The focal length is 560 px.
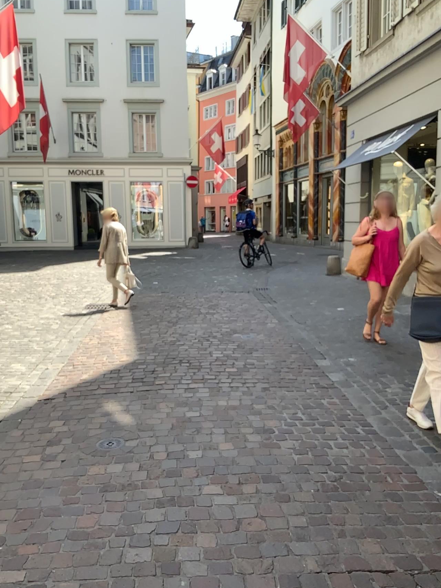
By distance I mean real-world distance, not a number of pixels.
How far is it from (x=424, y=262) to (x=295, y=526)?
6.19 feet

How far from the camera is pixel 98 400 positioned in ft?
14.6

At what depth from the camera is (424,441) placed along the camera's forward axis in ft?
12.3

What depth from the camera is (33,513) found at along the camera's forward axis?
2.81 metres

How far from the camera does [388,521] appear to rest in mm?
2751

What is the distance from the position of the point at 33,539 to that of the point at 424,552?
1792mm

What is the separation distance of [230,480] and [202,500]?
0.87ft

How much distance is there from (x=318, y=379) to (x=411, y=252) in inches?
66.3

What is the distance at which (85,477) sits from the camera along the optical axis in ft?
10.4

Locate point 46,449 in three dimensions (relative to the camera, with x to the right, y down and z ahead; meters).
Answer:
(-1.11, 1.00, 3.56)

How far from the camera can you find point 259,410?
419 cm

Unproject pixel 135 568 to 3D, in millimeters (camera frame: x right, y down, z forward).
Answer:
(-364, 1166, 2366)

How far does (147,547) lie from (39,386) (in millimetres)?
2633

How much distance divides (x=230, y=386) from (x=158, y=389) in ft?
2.01

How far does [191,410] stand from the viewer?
4190mm

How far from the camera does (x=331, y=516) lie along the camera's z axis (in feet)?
9.10

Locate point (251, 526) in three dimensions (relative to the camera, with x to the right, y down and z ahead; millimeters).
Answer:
(147, 1113, 2663)

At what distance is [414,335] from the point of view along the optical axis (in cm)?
358
